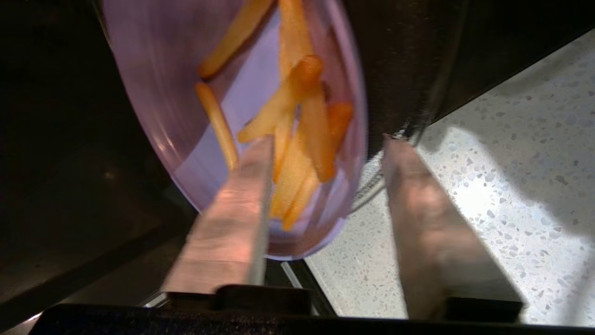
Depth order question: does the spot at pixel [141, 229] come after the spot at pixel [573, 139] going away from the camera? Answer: Yes
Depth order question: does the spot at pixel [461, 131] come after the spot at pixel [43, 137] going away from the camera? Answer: No
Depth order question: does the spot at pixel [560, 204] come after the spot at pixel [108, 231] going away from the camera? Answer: No
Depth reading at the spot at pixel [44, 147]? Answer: 26.9 centimeters
